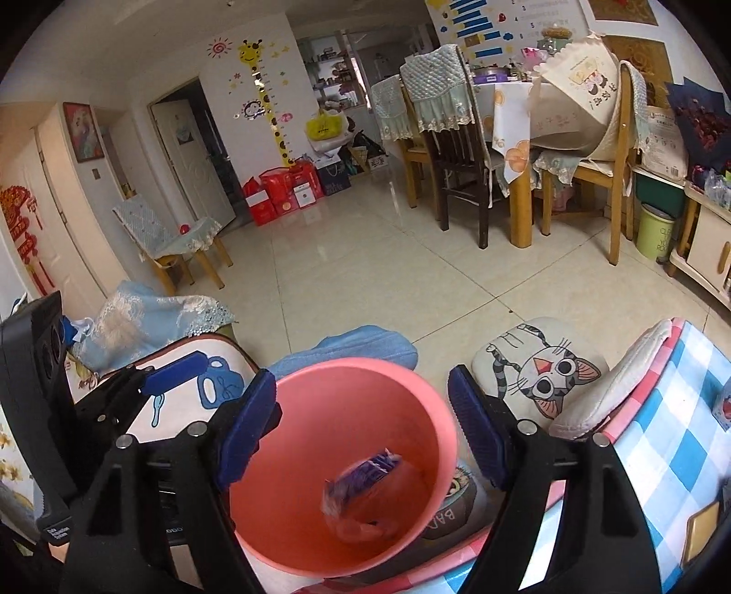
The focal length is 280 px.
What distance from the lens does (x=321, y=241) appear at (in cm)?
187.0

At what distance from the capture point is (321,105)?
8.446 feet

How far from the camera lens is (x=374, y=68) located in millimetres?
3803

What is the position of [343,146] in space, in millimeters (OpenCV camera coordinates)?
(-195, -1688, 2800)

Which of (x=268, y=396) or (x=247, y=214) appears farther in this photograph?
(x=247, y=214)

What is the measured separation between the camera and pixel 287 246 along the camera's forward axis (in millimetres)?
1997

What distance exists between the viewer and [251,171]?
2626 millimetres

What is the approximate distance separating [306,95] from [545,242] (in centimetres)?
274.7

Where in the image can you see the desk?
(676,439)

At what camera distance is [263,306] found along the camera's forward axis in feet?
4.610

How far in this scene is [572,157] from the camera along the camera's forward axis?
2.703 ft

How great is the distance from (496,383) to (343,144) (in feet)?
9.731

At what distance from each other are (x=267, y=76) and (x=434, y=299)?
2.893 meters

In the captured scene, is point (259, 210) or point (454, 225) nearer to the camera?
point (454, 225)

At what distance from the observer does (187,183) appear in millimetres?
2544

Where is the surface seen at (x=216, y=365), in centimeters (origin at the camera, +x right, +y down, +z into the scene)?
(-32.1, 15.0, 55.0)

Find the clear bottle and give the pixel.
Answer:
[361, 526]

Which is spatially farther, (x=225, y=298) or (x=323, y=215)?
(x=323, y=215)

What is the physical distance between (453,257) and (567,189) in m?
0.873
